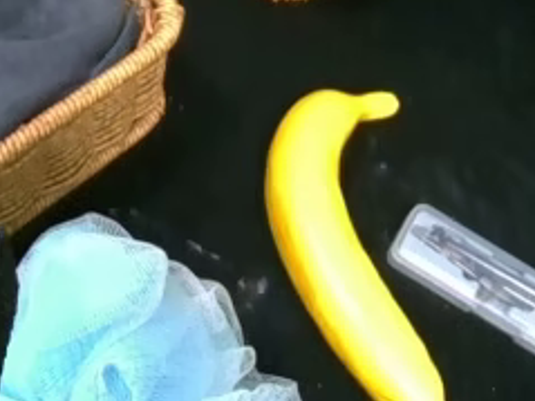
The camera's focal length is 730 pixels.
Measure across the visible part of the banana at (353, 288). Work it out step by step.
Real size ~ 15.5 cm
Edges: (322, 93), (371, 398)
Apparent size = sqrt((371 - 322)**2 + (398 - 93)**2) = 309 px
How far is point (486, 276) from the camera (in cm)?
36.8
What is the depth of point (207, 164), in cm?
37.3
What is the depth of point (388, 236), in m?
0.38
